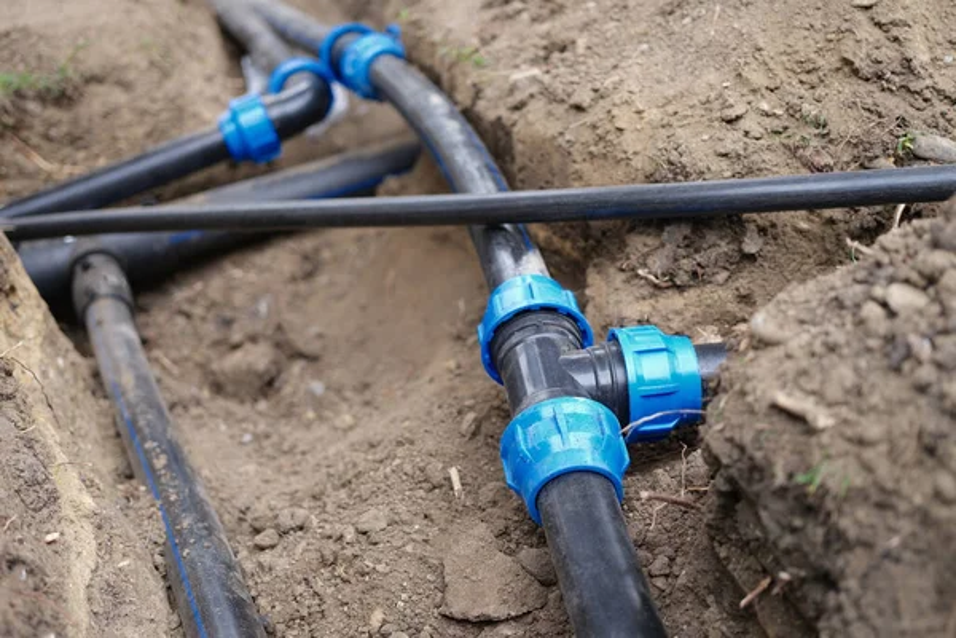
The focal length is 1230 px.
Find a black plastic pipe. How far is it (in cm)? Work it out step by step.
Pixel: (206, 243)
Opposite edges: (34, 281), (416, 150)
Span in pixels = √((416 − 34)² + (281 − 150)²) = 404 px
Physical span ≈ 50.0 cm
Distance from the camera = focal length × physical span ÷ span in pixels = 1230 × 50.0 ÷ 404 = 152.2 cm
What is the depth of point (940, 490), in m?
0.81
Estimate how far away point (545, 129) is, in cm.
126.5
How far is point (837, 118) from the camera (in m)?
1.12
